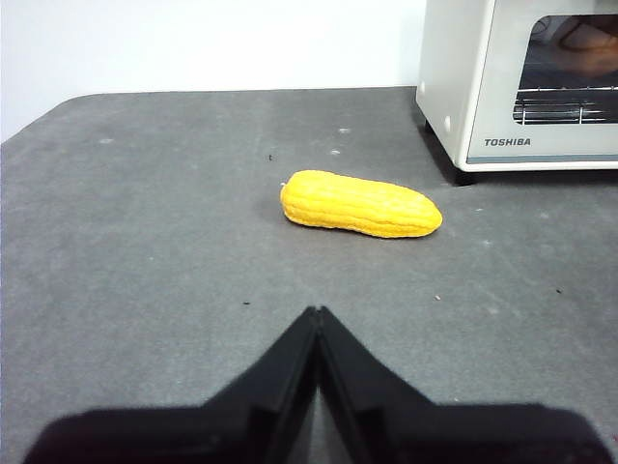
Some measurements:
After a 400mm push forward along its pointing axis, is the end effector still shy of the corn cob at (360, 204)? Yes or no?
no
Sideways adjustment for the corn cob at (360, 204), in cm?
Estimate: 3.5cm right.
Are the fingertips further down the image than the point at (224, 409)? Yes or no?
No.
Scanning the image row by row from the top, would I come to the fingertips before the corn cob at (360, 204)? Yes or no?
No.
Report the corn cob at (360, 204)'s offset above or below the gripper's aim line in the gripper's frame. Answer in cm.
Move 3.1cm down.
